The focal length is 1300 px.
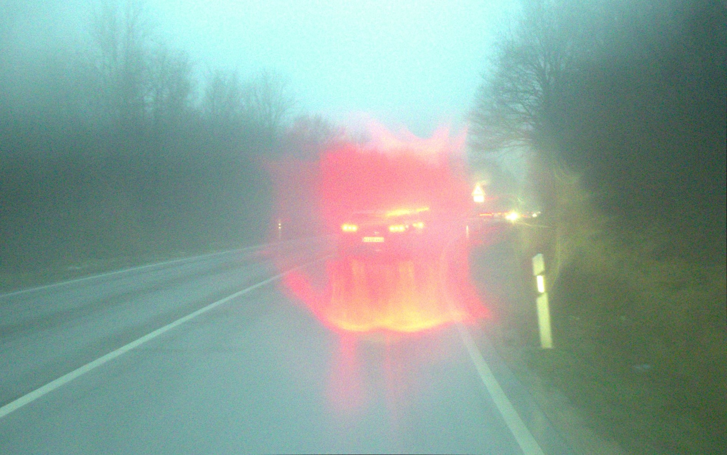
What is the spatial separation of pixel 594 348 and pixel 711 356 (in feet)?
4.81

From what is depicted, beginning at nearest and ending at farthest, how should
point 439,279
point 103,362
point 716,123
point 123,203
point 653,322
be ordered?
point 103,362 → point 653,322 → point 716,123 → point 439,279 → point 123,203

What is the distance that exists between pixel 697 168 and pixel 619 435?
17487 millimetres

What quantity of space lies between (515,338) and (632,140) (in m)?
19.2

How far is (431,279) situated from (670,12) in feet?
27.6

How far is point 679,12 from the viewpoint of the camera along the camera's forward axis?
30403mm

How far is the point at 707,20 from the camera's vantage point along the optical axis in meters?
25.2

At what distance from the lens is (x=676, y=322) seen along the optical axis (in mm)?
17725

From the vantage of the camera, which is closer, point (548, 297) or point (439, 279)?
point (548, 297)

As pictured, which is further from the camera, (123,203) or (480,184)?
(480,184)

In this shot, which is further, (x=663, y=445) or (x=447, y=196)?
(x=447, y=196)

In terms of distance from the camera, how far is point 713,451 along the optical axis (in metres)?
8.82

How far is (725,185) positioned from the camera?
84.4 feet

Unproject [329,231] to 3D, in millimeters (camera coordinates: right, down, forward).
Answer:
(-725, 204, 29924)

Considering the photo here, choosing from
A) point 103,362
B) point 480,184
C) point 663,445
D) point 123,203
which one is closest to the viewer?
point 663,445

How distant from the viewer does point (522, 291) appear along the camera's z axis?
47.9ft

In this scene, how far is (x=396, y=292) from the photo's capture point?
1175 inches

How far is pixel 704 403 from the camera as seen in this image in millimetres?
11263

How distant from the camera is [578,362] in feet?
45.1

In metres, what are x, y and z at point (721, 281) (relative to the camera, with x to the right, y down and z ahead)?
(5.19, 0.85, 18.71)

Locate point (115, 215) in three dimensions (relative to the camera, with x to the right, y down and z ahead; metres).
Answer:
(-10.06, -0.28, 53.14)

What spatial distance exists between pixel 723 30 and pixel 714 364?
10276 millimetres

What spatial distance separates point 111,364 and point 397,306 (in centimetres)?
1752
